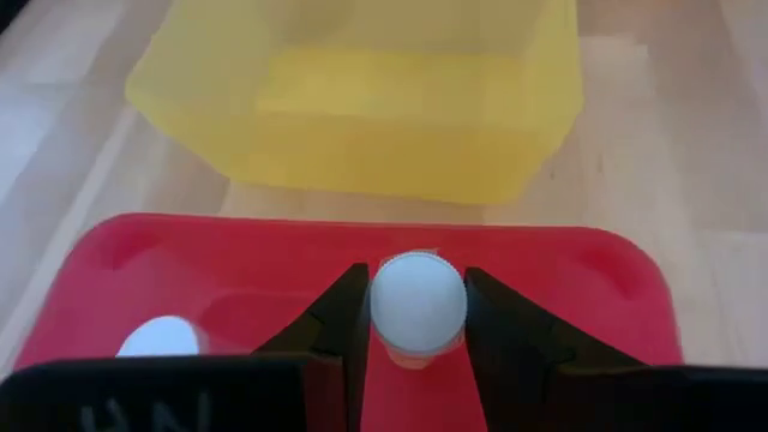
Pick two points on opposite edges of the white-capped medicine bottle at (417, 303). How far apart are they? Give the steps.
Real span ≈ 2.7 cm
Edge pixels: (392, 258), (445, 352)
Span in the image = √((445 - 392)² + (352 - 258)²) = 108 px
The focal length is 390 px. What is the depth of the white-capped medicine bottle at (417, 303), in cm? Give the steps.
Depth = focal length × real span / span in the image = 390 × 2.7 / 108 = 9.8 cm
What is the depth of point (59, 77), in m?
0.280
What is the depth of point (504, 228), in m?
0.116
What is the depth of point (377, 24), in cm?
23.6
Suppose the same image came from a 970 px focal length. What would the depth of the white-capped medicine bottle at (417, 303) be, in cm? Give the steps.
Depth = focal length × real span / span in the image = 970 × 2.7 / 108 = 24.2 cm
